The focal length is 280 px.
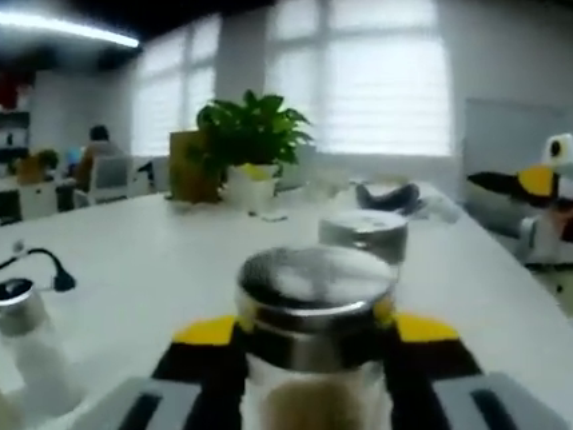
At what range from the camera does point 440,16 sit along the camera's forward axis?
170.7cm

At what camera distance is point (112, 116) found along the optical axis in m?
3.75

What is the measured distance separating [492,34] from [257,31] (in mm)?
2321

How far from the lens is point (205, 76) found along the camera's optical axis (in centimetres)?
283.6

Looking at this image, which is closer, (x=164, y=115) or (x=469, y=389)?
(x=469, y=389)

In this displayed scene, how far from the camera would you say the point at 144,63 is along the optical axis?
3.26m

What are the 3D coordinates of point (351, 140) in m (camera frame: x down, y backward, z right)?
(-0.633, -2.282, 0.554)

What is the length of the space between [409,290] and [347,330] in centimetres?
28.0

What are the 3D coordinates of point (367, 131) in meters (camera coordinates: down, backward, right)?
(-0.703, -2.210, 0.681)

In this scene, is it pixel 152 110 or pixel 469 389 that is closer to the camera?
pixel 469 389

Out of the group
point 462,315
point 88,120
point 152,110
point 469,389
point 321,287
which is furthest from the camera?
point 88,120

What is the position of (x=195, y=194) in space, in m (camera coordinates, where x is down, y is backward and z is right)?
(-0.068, -0.938, -0.318)

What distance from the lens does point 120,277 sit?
34.7 centimetres

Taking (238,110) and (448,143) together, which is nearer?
(238,110)

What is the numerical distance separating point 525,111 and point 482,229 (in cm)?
166.2

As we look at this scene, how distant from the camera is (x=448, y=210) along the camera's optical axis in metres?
0.68

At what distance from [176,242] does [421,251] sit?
1.485 feet

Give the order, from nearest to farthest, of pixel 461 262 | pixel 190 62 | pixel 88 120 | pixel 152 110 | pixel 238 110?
pixel 461 262, pixel 238 110, pixel 190 62, pixel 152 110, pixel 88 120

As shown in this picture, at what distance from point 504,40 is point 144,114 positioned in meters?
4.30

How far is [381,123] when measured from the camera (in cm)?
215.0

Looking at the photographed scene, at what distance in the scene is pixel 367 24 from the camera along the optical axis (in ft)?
6.56

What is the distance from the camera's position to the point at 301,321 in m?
0.07

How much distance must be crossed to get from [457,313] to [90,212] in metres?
0.99
